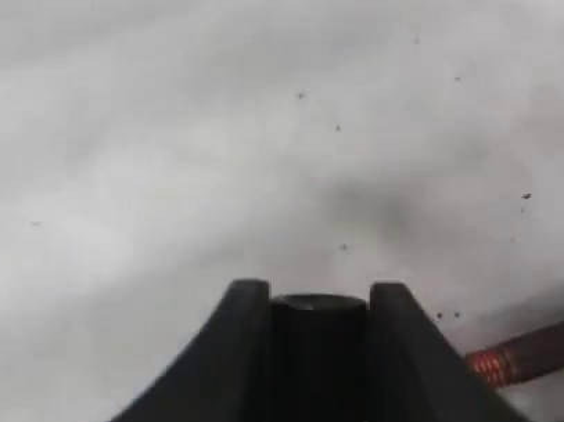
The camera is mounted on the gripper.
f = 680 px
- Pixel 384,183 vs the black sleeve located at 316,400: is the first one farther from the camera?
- yes
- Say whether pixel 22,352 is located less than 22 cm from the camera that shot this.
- yes
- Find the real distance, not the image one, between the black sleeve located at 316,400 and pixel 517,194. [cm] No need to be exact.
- roughly 9 cm
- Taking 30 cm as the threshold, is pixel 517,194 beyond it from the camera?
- no
